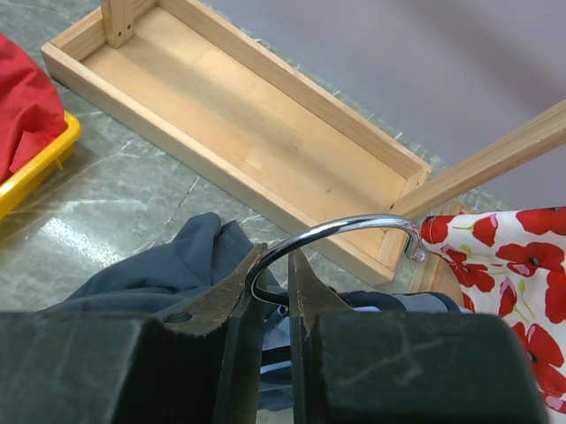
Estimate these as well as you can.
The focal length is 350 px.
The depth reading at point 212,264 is 17.1 in.
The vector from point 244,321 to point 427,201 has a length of 17.6 in.
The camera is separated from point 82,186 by 17.8 in.
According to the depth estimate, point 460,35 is 20.2 in from the camera.
